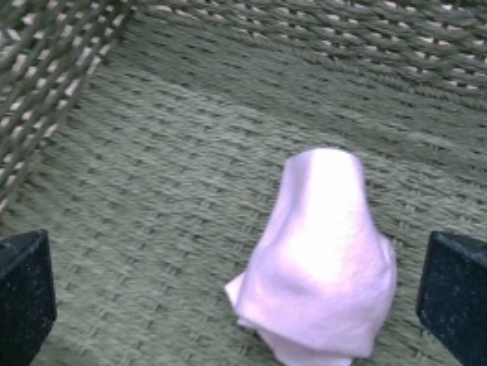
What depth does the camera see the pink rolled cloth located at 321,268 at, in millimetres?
The pink rolled cloth located at 321,268 has a depth from the camera of 157 mm.
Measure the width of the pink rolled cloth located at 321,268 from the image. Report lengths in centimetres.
Width-wise, the pink rolled cloth located at 321,268 comes in at 6.1 cm.
